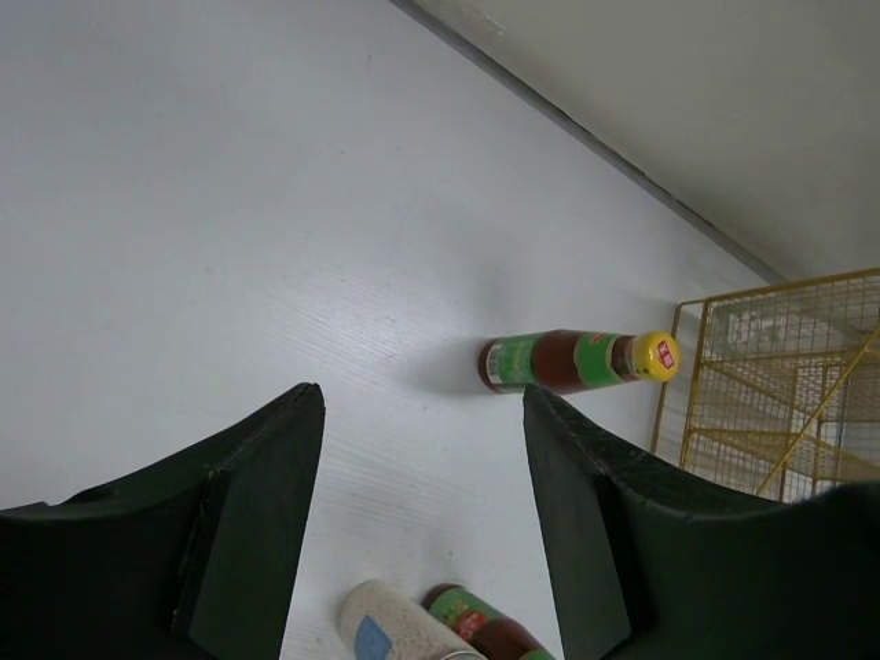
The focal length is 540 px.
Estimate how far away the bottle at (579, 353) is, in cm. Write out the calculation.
True span ≈ 4.4 cm
Edges: (579, 332), (579, 391)
Apparent span = 391 − 332 = 59 px
Distance from the camera = focal length × true span / apparent span = 540 × 4.4 / 59 = 40.3 cm
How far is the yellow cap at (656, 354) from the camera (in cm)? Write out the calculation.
True span ≈ 3.1 cm
Edges: (656, 332), (656, 380)
Apparent span = 380 − 332 = 48 px
Distance from the camera = focal length × true span / apparent span = 540 × 3.1 / 48 = 34.9 cm
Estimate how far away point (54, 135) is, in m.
0.355
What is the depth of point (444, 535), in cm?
46.8
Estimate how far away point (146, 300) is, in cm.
37.3
